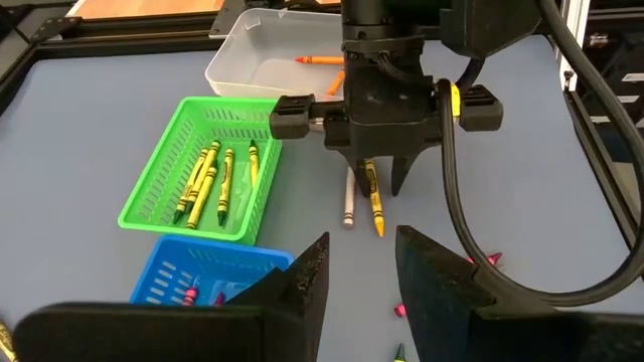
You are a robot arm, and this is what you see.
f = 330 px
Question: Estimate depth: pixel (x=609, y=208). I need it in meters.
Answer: 0.291 m.

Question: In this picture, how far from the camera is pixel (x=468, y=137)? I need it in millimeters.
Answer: Roughly 347 mm from the viewpoint.

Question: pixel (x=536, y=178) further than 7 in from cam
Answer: yes

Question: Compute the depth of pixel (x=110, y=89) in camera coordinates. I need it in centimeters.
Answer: Depth: 44.8 cm.

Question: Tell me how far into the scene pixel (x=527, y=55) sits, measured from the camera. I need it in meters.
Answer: 0.397 m.

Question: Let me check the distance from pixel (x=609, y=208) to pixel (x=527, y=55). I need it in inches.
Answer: Around 8.2 in, point to point.

